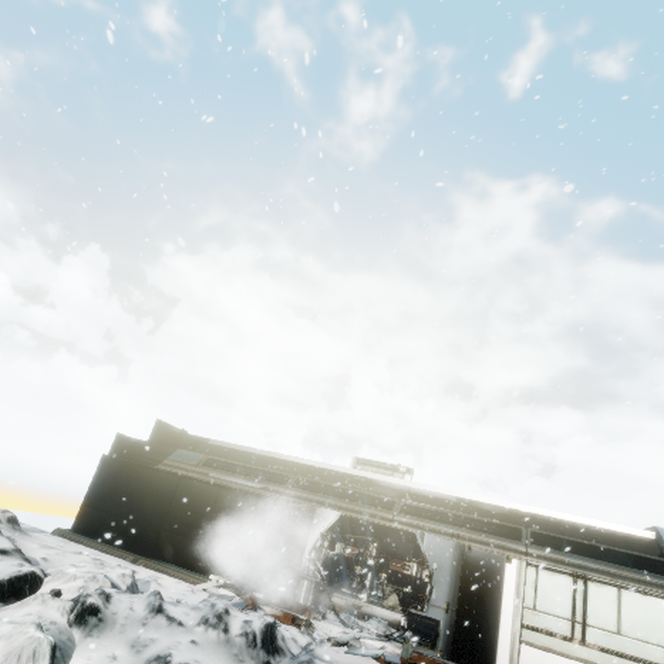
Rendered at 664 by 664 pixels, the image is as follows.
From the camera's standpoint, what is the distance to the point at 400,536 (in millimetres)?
19121

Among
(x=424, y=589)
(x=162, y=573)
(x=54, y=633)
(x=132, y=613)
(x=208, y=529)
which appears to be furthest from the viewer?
(x=424, y=589)

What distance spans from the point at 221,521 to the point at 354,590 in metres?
9.09

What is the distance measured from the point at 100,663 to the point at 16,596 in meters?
2.67

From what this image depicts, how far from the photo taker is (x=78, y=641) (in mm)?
7876

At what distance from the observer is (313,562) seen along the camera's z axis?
12208 millimetres

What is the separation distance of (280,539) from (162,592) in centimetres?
358

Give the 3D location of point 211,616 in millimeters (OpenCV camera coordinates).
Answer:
(-2500, 5935, 8952)

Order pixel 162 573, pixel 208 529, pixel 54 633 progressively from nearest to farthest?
1. pixel 54 633
2. pixel 162 573
3. pixel 208 529

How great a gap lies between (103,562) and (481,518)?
10.7 meters

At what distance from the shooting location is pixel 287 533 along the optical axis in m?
13.4

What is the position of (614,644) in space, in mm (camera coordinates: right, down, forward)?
(6422, 7213, 10114)

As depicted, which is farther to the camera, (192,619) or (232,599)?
(232,599)

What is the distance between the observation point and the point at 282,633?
31.8ft

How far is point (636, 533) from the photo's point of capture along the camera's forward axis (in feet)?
44.5

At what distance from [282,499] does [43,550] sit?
6.64 meters

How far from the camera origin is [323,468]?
662 inches

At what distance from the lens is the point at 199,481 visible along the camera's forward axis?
14.8 meters

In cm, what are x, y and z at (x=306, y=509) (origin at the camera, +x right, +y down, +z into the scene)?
(-78, 540, 1318)

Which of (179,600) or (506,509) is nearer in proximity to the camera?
(179,600)

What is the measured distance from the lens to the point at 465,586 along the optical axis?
11.5 meters

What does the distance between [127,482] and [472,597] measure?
1169 centimetres

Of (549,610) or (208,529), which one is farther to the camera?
(208,529)
